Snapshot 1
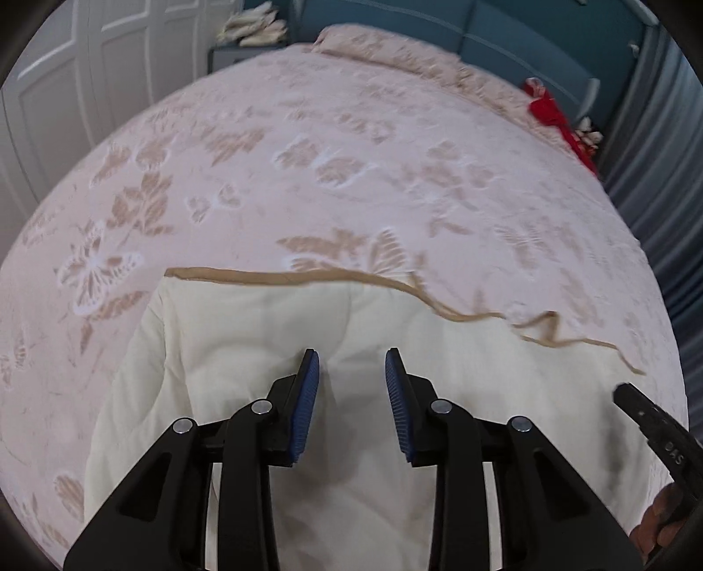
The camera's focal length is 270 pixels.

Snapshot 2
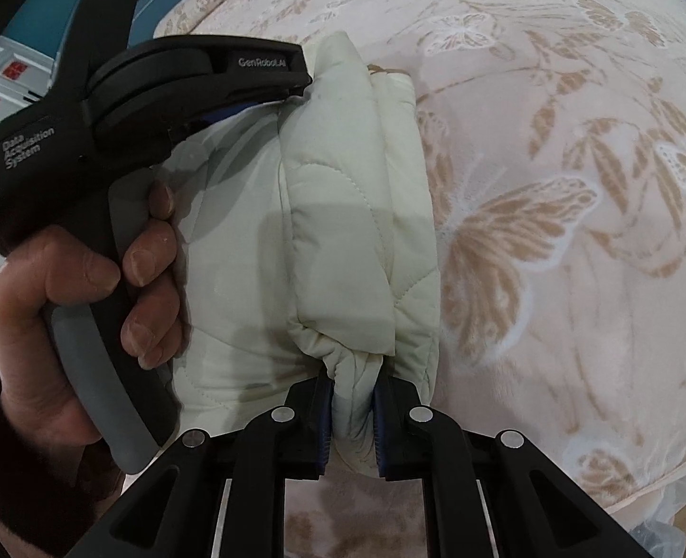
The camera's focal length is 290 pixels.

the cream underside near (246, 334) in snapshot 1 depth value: 13.5 centimeters
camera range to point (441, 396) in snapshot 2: 11.3 centimeters
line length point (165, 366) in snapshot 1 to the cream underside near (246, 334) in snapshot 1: 5.9 centimeters
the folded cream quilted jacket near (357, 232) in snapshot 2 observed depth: 10.4 centimeters
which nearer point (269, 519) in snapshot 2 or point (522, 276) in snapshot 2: point (269, 519) in snapshot 2
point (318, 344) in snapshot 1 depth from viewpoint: 14.1 centimeters
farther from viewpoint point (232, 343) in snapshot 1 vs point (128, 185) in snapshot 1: point (128, 185) in snapshot 1
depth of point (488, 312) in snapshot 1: 25.5 centimeters
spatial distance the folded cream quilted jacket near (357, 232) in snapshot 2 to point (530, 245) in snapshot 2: 7.5 centimeters
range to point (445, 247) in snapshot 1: 29.3 centimeters
